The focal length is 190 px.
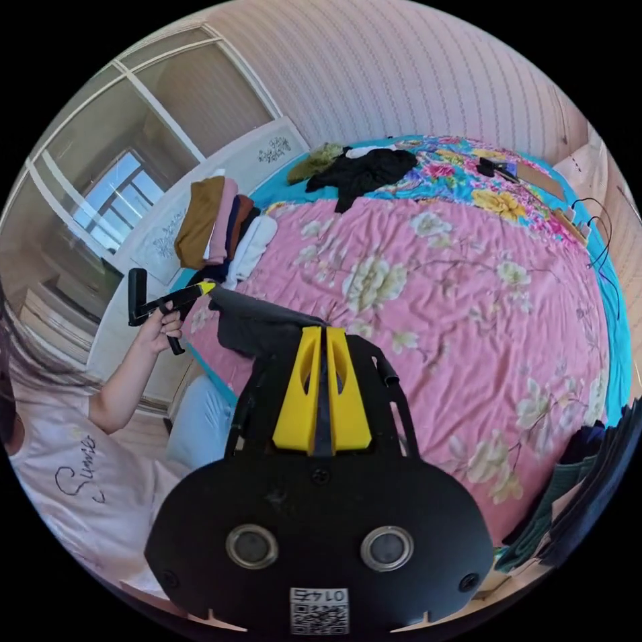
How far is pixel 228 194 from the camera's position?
1.705ft

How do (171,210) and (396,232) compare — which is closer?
(396,232)

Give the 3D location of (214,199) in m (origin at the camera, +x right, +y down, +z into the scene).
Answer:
(-0.353, -0.405, 0.496)

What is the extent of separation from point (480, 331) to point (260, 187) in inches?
63.10

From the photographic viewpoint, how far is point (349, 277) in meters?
0.505

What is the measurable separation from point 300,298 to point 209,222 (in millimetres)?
404

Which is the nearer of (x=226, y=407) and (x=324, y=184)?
(x=226, y=407)

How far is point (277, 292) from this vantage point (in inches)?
23.24

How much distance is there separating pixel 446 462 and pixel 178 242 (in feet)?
3.184

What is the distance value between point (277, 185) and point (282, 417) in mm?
1461

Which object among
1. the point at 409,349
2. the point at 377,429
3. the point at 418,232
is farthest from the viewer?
the point at 418,232

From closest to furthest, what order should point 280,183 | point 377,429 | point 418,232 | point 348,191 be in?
point 377,429 → point 418,232 → point 348,191 → point 280,183

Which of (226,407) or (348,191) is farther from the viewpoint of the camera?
(348,191)

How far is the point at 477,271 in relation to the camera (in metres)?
0.348

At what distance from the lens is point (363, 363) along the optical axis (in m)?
0.088

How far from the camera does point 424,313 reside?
14.55 inches

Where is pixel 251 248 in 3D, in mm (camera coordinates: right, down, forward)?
(-268, -283, 674)

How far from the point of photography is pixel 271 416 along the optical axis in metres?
0.065

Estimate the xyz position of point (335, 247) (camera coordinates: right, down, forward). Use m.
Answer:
(0.047, -0.238, 0.580)

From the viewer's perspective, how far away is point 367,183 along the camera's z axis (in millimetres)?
691

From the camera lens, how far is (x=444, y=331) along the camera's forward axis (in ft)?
1.097

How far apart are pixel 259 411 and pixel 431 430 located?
33.4 centimetres

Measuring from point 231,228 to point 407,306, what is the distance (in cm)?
61.5
